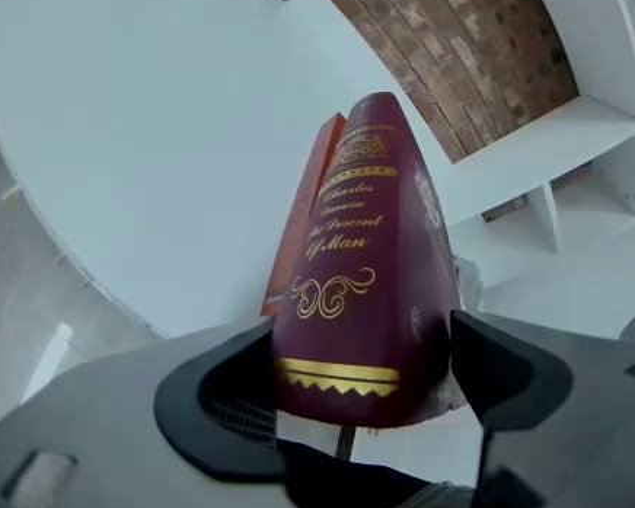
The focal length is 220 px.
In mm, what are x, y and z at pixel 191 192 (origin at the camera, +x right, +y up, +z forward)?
(-98, 43, 161)

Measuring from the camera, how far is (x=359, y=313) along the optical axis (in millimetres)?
83

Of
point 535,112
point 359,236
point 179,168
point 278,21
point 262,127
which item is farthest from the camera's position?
point 535,112

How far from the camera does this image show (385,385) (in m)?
0.075

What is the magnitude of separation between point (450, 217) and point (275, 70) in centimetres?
43.6

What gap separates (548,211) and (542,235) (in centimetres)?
16.6

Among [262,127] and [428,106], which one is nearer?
[262,127]

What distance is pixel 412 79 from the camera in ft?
1.443

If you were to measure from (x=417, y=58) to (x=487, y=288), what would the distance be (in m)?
0.683

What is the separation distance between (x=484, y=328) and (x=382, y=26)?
679 millimetres

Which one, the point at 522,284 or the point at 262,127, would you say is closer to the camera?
the point at 262,127

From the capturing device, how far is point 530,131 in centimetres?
32.4

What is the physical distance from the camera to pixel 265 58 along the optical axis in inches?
9.37

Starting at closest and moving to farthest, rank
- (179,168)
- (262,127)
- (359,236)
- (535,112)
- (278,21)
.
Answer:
(359,236) < (179,168) < (262,127) < (278,21) < (535,112)

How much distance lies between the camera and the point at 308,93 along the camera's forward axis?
0.280 meters

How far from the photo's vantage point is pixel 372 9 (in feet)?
1.103

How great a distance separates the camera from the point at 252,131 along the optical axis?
0.205m

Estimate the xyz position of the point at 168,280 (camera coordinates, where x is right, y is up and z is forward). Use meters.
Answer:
(-0.101, -0.020, 0.145)

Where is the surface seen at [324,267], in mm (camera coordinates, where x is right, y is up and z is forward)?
(3, -6, 96)

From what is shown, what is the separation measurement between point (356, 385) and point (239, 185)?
0.572 feet

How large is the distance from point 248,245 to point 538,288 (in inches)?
26.01

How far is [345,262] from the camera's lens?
0.300ft

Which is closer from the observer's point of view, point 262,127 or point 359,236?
point 359,236
